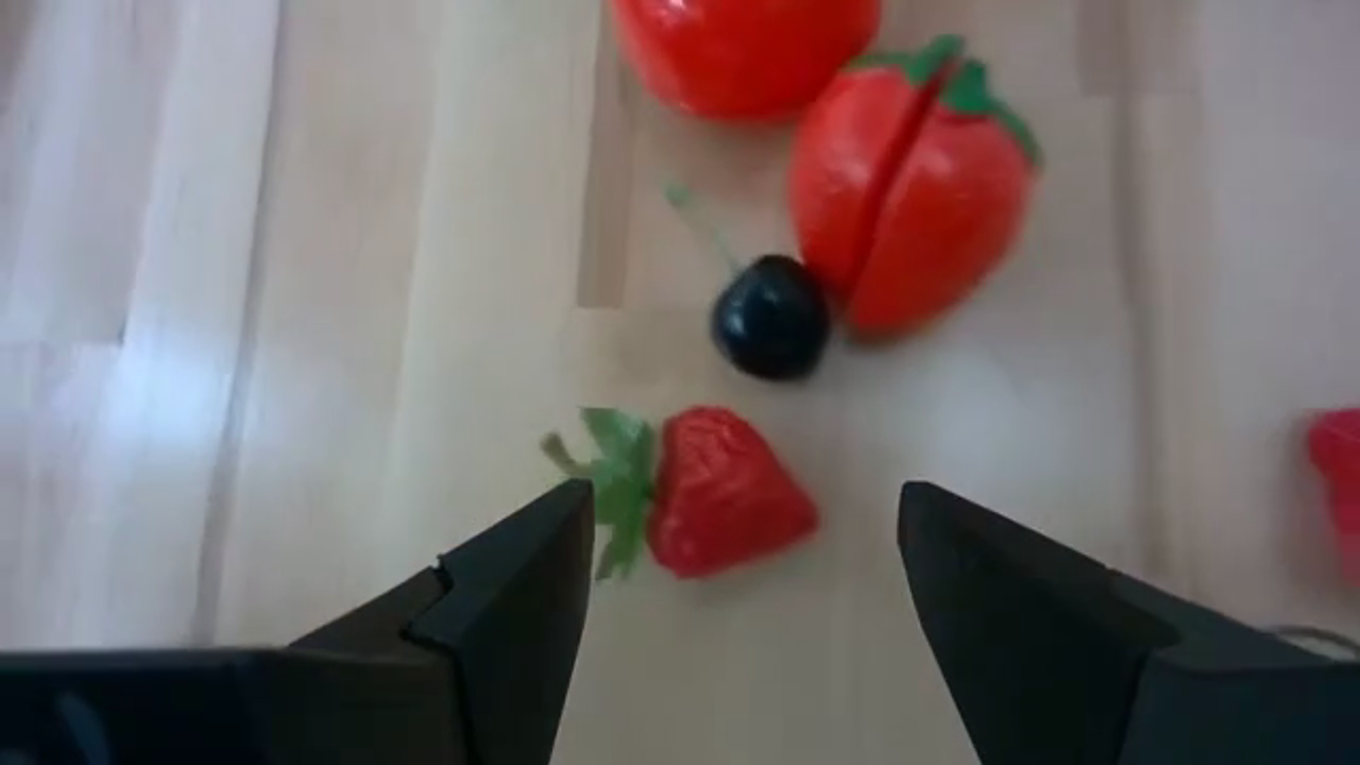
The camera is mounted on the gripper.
**Question:** Judging by the image, how wide do you think the dark cherry is, in cm?
**Answer:** about 2.3 cm

**Question:** Let me check the distance from the tomato near [742, 43] to the dark cherry near [770, 319]. In cm, please.
**Answer:** about 5.0 cm

**Question:** Which has more distance from the camera: the dark cherry or the split red fruit?
**Answer:** the dark cherry

**Question:** How far does the camera sit from the small strawberry, in cm?
**Answer:** about 12.3 cm

